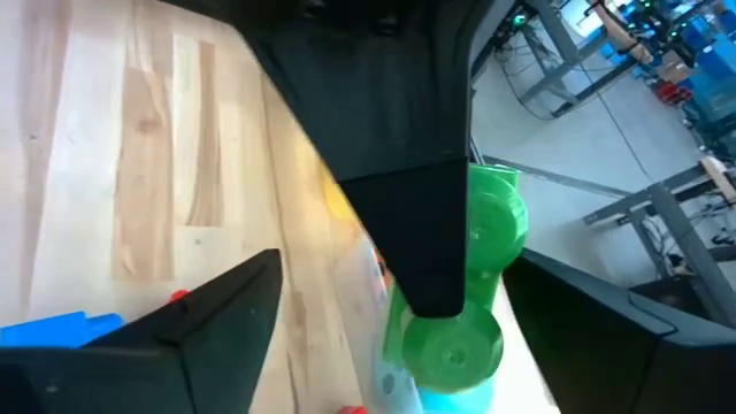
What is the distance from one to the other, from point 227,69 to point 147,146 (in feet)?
0.478

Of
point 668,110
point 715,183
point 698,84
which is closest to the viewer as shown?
point 715,183

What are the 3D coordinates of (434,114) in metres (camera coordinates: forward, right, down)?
(0.070, 0.013, -0.017)

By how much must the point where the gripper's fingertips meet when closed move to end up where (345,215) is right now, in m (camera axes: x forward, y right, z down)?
(0.317, -0.035, -0.006)

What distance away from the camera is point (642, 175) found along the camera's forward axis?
150.10 inches

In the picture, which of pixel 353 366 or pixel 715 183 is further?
pixel 715 183

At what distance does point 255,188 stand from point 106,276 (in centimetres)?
15.0

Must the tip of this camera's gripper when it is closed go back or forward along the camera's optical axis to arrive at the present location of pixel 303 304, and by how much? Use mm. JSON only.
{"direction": "forward", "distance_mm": 242}

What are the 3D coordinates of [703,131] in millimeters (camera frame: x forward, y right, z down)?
(4478, 4068, -879)

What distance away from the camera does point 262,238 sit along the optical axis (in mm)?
359

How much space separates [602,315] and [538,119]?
3.377 meters

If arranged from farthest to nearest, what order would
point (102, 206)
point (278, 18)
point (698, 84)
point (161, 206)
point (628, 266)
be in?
point (698, 84)
point (628, 266)
point (161, 206)
point (102, 206)
point (278, 18)

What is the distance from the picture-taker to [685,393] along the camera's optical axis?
5.4 cm

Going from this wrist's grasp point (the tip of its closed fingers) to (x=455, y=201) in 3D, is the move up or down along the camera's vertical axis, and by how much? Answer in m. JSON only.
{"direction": "up", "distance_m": 0.019}

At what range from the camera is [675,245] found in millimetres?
2395

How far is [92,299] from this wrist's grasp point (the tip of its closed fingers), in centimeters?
26.1

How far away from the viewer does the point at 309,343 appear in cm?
33.7

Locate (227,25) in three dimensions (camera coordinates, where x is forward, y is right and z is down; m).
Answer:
(0.468, -0.176, -0.225)

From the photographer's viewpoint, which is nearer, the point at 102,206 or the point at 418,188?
the point at 418,188

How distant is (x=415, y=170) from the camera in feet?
0.247

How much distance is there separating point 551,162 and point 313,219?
2823 millimetres

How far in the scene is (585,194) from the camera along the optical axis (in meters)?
2.925

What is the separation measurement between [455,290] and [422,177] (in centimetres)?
2.8

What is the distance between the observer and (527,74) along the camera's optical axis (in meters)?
3.192

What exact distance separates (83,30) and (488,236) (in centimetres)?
43.6

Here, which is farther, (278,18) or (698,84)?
(698,84)

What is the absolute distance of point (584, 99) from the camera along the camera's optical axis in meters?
3.272
